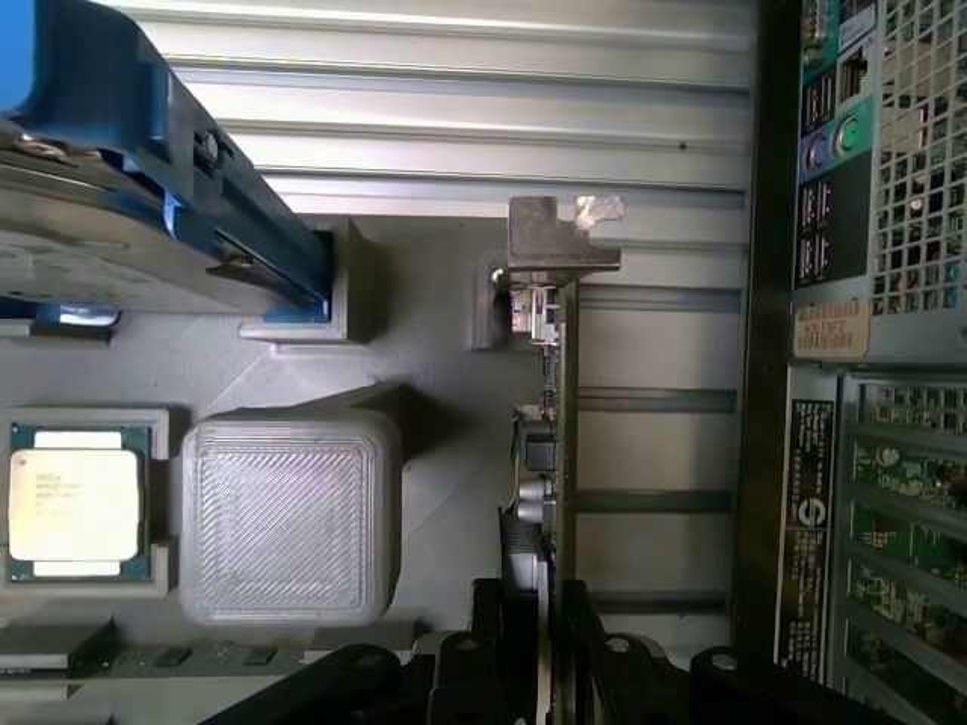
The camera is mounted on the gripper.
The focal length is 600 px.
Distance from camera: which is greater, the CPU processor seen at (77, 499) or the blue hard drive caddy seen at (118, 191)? the CPU processor
